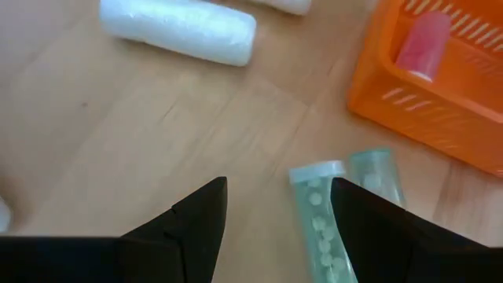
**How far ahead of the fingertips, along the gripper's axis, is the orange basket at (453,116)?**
3.3 centimeters

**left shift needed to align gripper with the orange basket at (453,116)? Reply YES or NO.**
NO

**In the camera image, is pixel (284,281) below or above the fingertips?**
below

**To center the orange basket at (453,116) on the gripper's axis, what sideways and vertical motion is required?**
right by 9.4 centimeters / up by 2.4 centimeters

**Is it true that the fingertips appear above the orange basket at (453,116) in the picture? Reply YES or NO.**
NO

